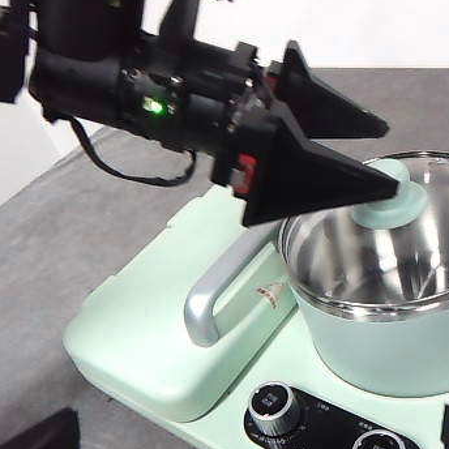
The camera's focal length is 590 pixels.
Question: where's the black control strip from the tool tip, lateral vertical and depth
Answer: Right: 1.5 in; down: 6.7 in; forward: 8.6 in.

Question: How far should the end effector advance along its axis to be level with the steel pot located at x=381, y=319?
Answer: Approximately 8.3 in.

Question: How far does the steel pot sit to either side of the jaws?
Answer: Right: 2.8 in.

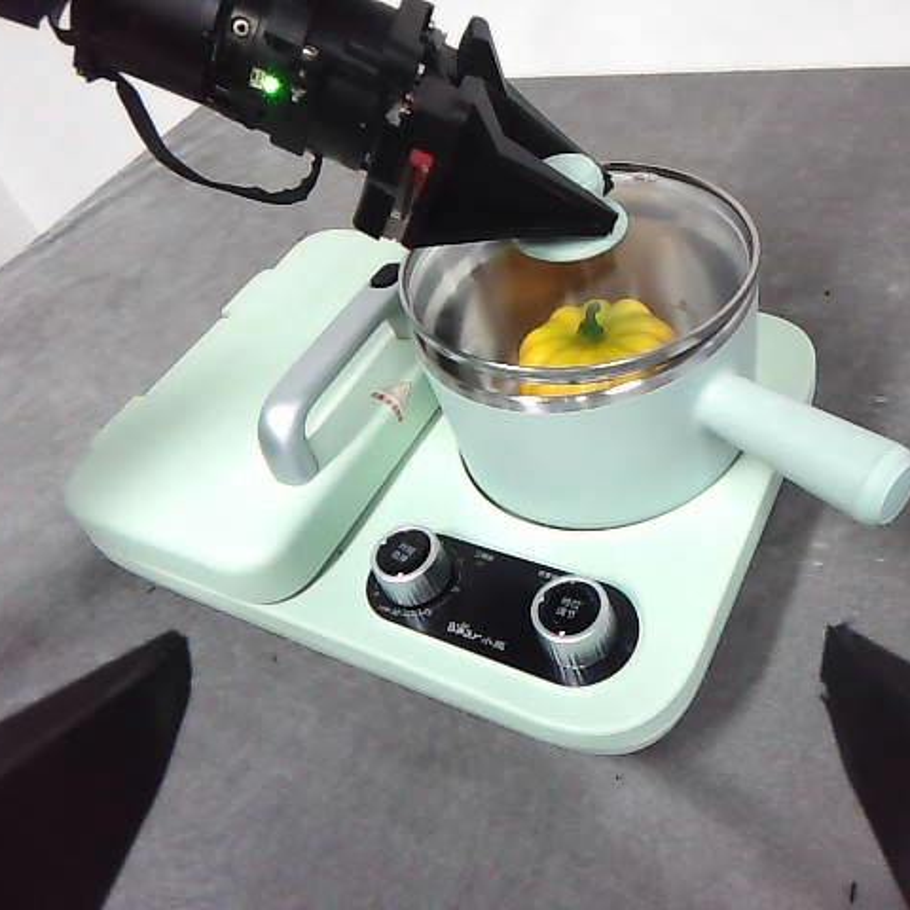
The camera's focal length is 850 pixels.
Question: How far should the end effector advance along its axis to be level with the yellow pumpkin?
Answer: Approximately 11.6 in.

Question: How far does the black control strip sit to either side of the jaws?
Answer: Left: 0.4 in.

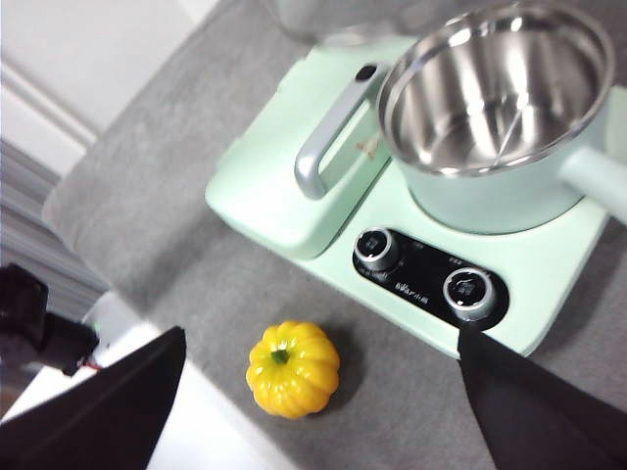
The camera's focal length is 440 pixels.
Question: How far should the end effector advance along its axis to be level with the black control strip?
Answer: Approximately 8.4 in.

Question: How far does the black control strip sit to either side of the jaws?
Answer: Right: 3.1 in.

